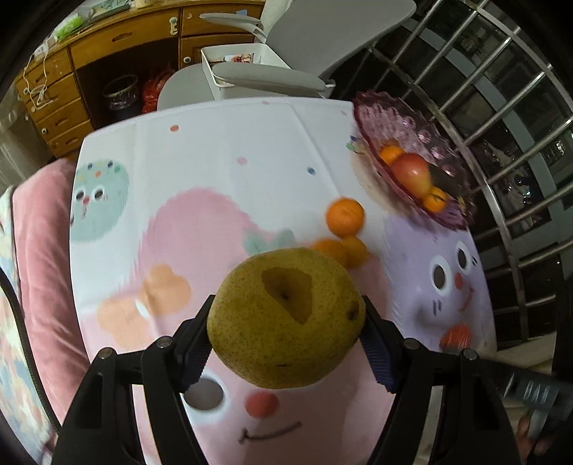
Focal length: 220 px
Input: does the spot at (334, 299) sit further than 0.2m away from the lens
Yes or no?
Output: no
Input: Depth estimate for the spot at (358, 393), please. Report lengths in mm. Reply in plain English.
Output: From the viewpoint of this photo, the spot at (358, 393) is 204mm away.
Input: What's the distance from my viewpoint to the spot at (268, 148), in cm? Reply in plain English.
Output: The spot at (268, 148) appears at a camera distance of 27.6cm.
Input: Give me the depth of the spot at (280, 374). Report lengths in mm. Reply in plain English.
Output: The spot at (280, 374) appears at a camera distance of 71mm.
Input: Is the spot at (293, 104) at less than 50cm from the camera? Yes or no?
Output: yes
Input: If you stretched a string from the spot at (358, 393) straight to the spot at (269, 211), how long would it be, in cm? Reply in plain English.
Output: distance from the spot at (358, 393) to the spot at (269, 211) is roughly 24.0cm
